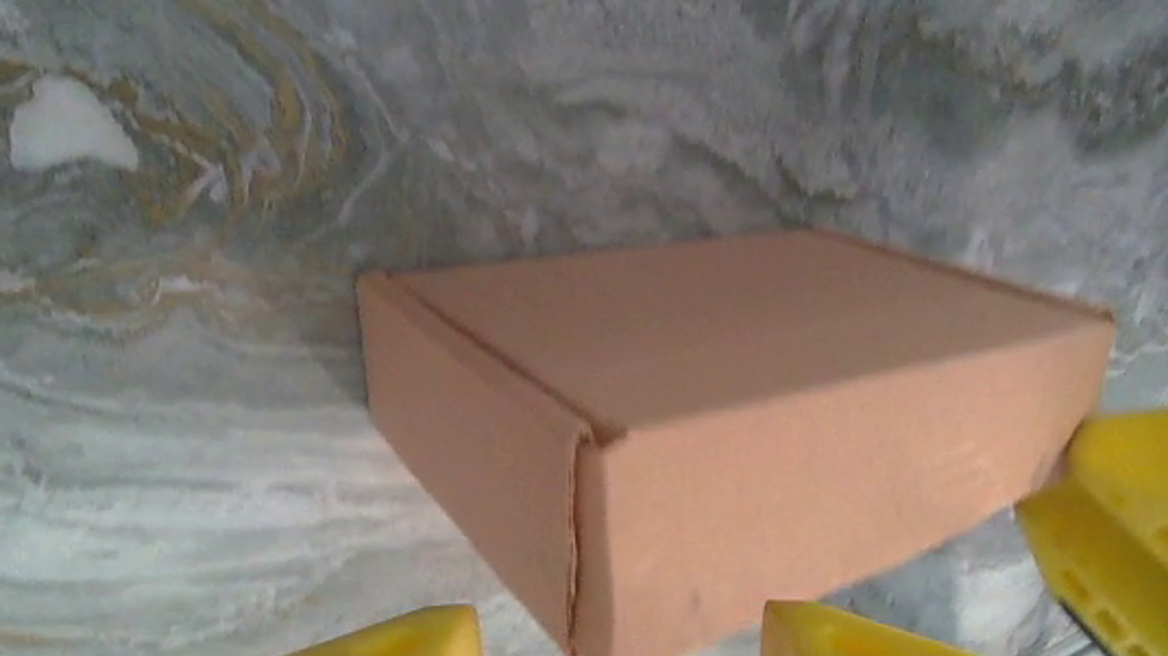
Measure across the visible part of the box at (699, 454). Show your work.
Real size: about 15.3 cm
Edge pixels: (423, 483), (1082, 416)
Apparent size = sqrt((1082 - 423)^2 + (483 - 416)^2) = 662 px
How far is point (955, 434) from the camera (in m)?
0.172
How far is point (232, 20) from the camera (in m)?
0.175
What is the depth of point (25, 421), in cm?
17.6
